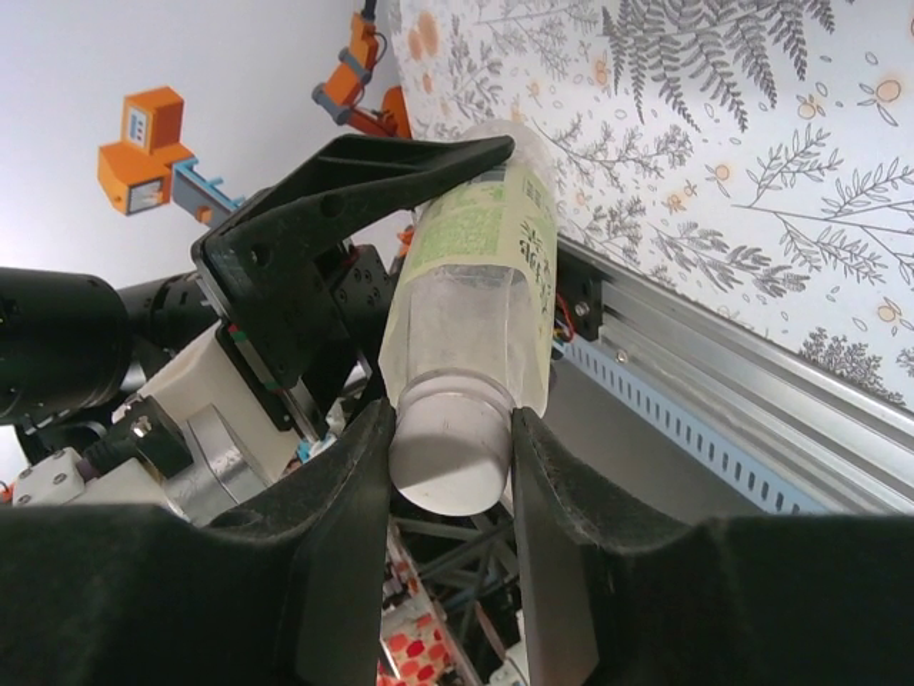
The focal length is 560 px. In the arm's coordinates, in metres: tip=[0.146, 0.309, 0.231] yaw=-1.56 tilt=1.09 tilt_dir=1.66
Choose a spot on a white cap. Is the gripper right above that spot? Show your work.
White cap: pixel (450, 448)
Spot straight below the gripper: (526, 379)
Offset right in the image ≈ 0.014 m (measured parallel to the ground, though from here the point appears left of the landing spot)
Offset up in the image ≈ 0.013 m (measured parallel to the ground, though from here the point appears below the landing spot)
Image right, in the arm's axes = (cos(yaw), sin(yaw)) = (cos(-1.56), sin(-1.56)) = (0.011, -1.000)
Image up, in the arm's axes = (-sin(yaw), cos(yaw)) = (1.000, 0.011)
Move = offset right · image right + offset up · image up = 0.014 · (0.011, -1.000) + 0.013 · (1.000, 0.011) = (0.013, -0.014) m
New position = tip + move = (0.146, 0.309) + (0.013, -0.014) = (0.159, 0.295) m
Length of the move = √(0.013² + (-0.014)²) = 0.019 m
Lined up (within 0.02 m)? 0.019 < 0.02, so yes
